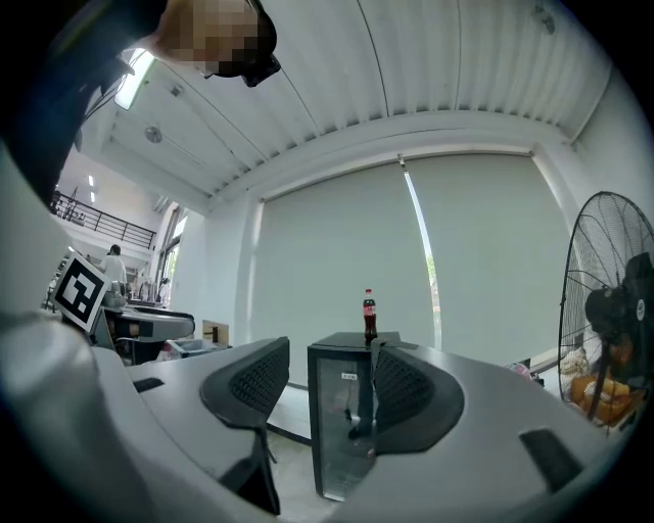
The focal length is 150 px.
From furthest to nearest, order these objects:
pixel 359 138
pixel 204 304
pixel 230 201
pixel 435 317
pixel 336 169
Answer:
1. pixel 230 201
2. pixel 204 304
3. pixel 336 169
4. pixel 359 138
5. pixel 435 317

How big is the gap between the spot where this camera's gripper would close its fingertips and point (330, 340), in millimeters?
656

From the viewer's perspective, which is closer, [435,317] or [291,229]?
[435,317]

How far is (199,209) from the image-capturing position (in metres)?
1.952

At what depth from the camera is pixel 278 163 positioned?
1511 millimetres

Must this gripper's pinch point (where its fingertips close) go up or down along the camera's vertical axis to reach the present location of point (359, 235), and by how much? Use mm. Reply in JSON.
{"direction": "up", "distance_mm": 287}

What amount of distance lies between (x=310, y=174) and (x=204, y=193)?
189.1 centimetres

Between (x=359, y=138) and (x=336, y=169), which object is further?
(x=336, y=169)

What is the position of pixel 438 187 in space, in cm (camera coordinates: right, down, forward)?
(93.6, -65.2, 107.7)

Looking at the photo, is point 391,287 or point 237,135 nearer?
point 391,287

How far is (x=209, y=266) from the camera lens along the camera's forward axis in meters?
1.711

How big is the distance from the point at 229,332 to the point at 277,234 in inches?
44.70

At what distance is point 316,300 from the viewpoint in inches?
49.80

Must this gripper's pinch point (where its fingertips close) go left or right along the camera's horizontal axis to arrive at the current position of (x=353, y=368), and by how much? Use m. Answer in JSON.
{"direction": "right", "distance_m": 0.094}

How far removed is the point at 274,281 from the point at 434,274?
4.557ft

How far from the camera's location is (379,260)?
1.144 m

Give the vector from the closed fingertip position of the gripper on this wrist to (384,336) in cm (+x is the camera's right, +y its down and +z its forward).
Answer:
(27.9, 30.2, 58.4)

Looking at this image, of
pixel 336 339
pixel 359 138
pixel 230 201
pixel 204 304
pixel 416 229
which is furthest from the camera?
pixel 230 201

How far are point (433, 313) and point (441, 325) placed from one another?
0.104m

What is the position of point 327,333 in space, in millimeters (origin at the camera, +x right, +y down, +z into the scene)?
(-11, 555, 1168)

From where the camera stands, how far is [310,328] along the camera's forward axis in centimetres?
122.9

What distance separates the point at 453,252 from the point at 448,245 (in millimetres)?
64

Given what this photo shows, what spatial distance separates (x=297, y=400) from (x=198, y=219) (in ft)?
10.276

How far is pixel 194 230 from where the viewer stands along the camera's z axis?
87.79 inches

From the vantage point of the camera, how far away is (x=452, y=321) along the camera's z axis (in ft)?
2.807

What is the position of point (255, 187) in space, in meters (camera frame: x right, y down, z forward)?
(-0.907, -0.951, 1.706)

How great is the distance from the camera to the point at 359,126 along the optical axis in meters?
1.208
